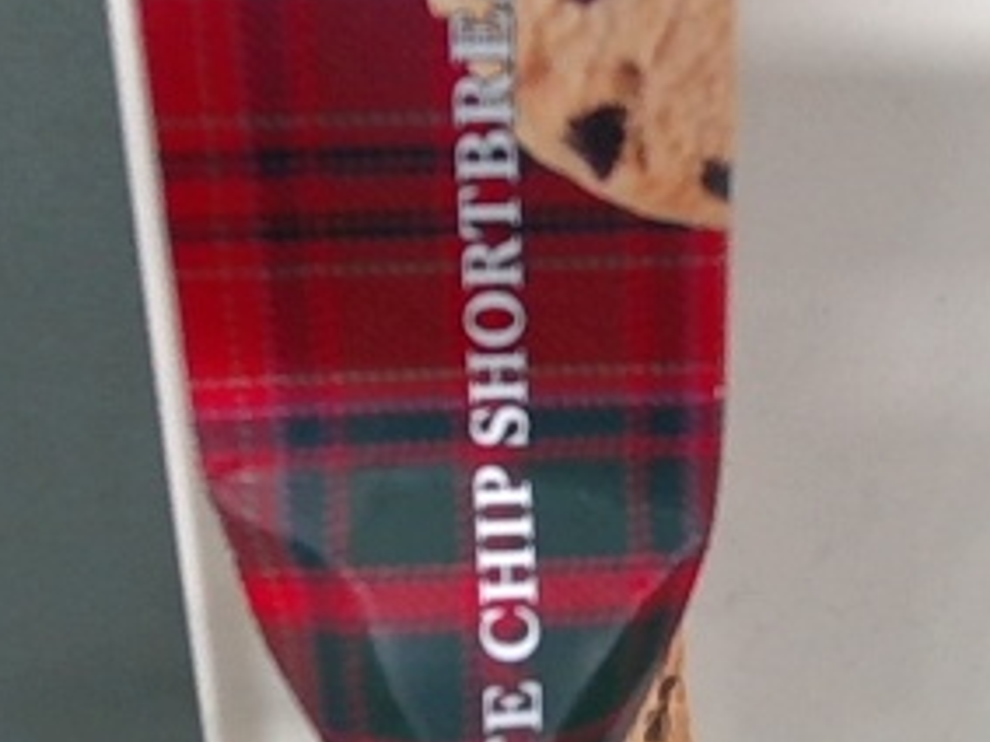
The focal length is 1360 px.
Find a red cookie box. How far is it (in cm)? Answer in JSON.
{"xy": [442, 358], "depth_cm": 9.8}
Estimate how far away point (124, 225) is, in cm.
19.7
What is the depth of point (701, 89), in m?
0.094
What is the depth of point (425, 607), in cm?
10.1
